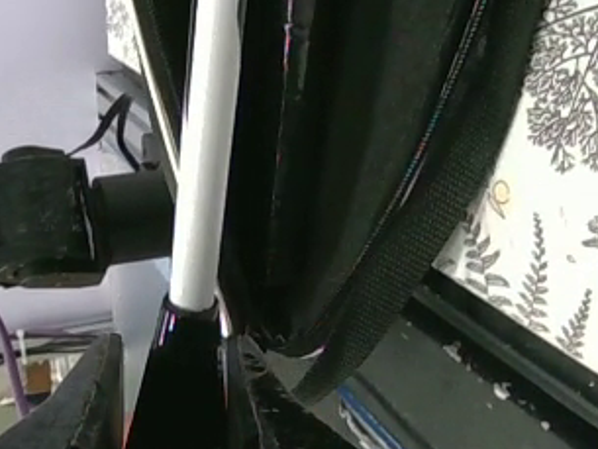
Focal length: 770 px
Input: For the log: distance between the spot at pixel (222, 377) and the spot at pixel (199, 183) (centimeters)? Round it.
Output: The distance is about 3cm.
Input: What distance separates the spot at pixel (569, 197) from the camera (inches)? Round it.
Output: The spot at pixel (569, 197) sits about 9in away.
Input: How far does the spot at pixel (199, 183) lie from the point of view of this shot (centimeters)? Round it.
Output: Around 12cm.
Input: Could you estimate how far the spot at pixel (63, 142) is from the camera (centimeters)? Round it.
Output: Roughly 79cm from the viewpoint.
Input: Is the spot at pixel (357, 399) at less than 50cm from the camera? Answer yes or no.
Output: Yes
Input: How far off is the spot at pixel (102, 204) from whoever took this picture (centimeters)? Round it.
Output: About 50cm from the camera.
